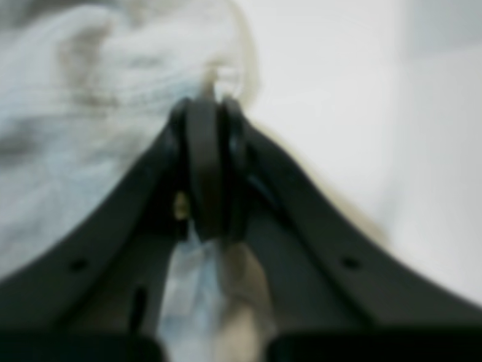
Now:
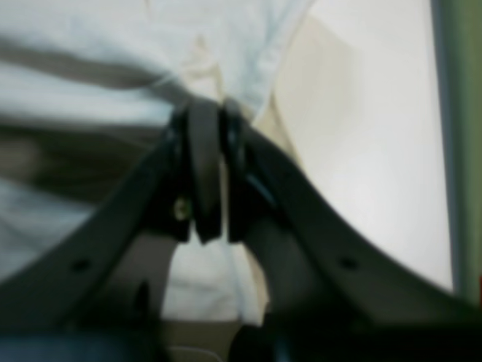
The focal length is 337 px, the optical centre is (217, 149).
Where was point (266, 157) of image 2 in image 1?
on the gripper
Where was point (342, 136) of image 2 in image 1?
out of view
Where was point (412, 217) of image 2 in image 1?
out of view
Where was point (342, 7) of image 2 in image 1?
out of view
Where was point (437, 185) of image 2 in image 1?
out of view
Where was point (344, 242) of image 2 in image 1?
on the gripper
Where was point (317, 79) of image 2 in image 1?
out of view
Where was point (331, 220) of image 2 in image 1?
on the gripper
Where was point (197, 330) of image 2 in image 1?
out of view
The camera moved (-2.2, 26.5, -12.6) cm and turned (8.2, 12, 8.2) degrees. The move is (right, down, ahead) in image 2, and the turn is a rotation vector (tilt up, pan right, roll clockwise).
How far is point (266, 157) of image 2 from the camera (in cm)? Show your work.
Match in image 1: it moves with the camera, so can't triangulate
Estimated depth ≈ 8.9 cm
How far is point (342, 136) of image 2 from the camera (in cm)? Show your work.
Match in image 1: out of view, so can't triangulate
Estimated depth ≈ 19.8 cm
